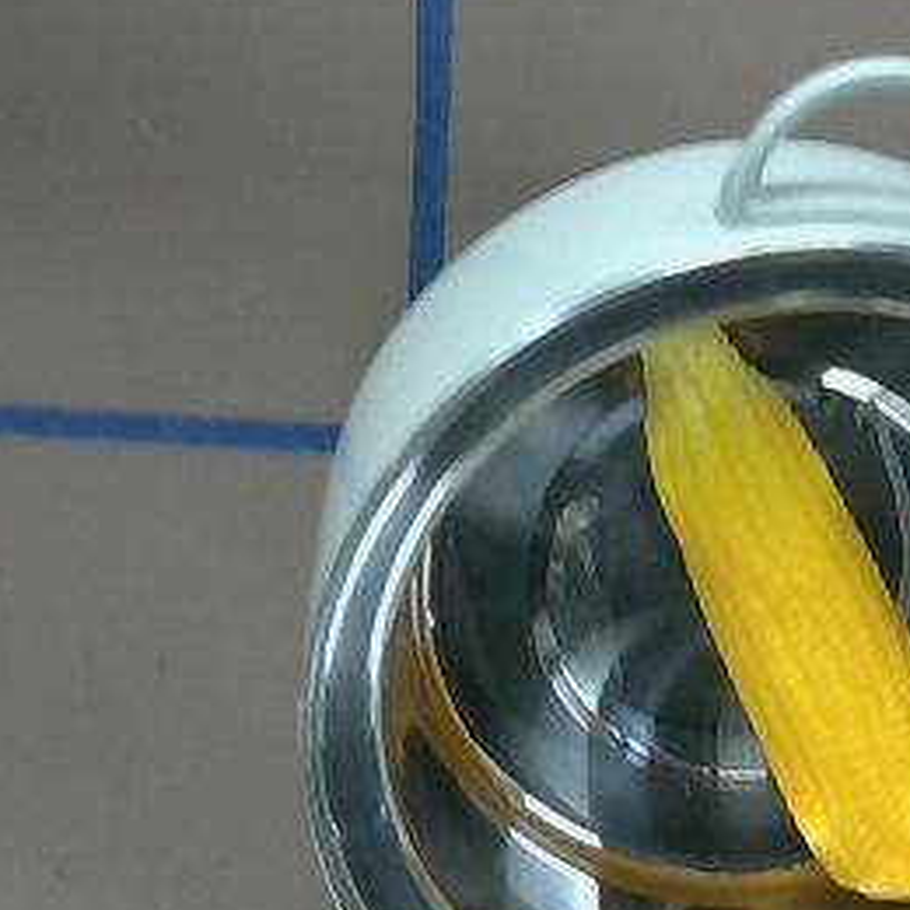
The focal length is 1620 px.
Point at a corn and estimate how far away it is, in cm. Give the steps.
Location: (806, 628)
Endpoints: (718, 650), (884, 575)
Apparent span = √((884 − 718)² + (650 − 575)²) = 182 px
Real span ≈ 4.9 cm
Distance from the camera = focal length × real span ÷ apparent span = 1620 × 4.9 ÷ 182 = 43.6 cm
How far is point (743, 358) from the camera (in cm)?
44.4
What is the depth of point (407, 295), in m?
0.474
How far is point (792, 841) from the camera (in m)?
0.483
